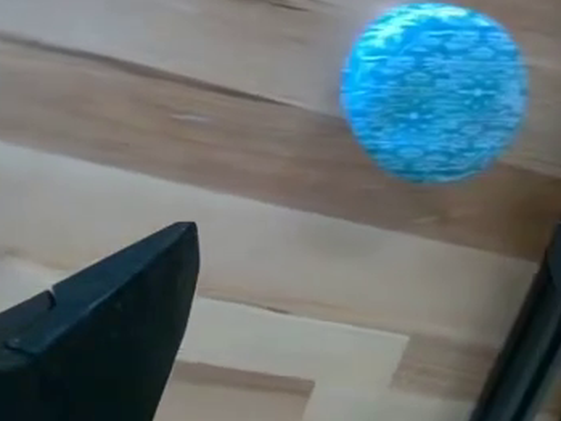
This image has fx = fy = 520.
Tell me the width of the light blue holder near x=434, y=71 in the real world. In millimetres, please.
Around 64 millimetres, I'd say.

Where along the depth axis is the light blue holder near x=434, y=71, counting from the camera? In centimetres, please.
I'd say 17 centimetres.

